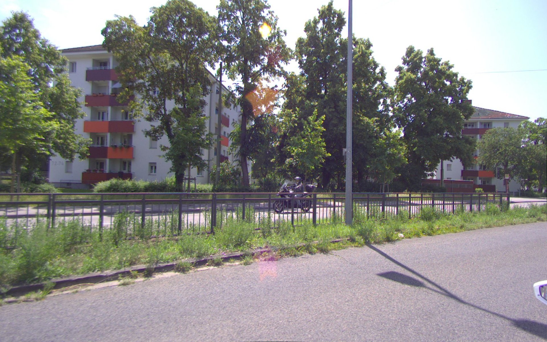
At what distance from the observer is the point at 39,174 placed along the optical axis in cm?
1761

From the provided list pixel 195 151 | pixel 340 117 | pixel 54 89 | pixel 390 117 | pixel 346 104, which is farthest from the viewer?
pixel 390 117

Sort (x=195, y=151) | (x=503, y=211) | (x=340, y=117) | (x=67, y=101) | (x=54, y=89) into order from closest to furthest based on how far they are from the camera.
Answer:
1. (x=503, y=211)
2. (x=195, y=151)
3. (x=54, y=89)
4. (x=67, y=101)
5. (x=340, y=117)

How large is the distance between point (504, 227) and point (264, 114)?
16.8 meters

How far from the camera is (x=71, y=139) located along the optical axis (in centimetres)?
1843

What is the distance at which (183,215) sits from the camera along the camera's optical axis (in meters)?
6.73

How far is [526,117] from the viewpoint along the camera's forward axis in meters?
53.4

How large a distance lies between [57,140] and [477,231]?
22.8 meters

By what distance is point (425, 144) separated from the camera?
1194 inches

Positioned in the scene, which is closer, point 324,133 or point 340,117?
point 324,133

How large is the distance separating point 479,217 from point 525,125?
5176 cm

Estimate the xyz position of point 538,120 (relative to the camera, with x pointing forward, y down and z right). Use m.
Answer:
(45.59, -8.17, 42.74)

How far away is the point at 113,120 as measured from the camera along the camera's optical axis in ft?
96.7

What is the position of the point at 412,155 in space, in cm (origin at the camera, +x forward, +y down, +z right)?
(3435, -202, 1674)

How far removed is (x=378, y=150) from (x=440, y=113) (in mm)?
12916

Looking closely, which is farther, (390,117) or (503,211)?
(390,117)

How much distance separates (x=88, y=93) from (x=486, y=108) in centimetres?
6972

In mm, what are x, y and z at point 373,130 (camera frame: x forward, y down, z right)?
(30728, -4442, 10779)

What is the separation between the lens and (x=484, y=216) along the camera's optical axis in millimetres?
10625

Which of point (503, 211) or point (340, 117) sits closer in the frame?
point (503, 211)

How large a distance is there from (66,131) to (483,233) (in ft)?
75.4

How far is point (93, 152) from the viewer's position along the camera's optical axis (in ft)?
98.0

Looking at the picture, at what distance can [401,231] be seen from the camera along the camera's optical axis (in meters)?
7.50
